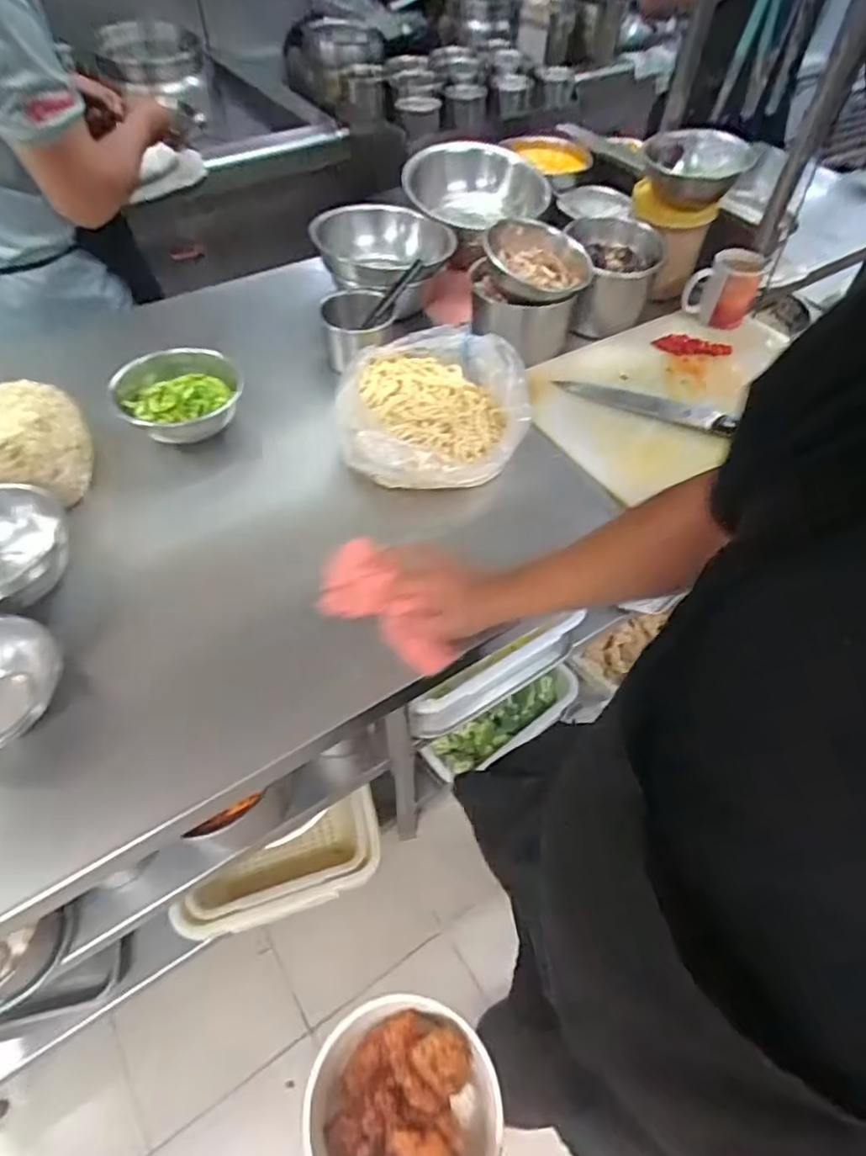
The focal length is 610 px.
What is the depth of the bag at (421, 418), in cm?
85.6
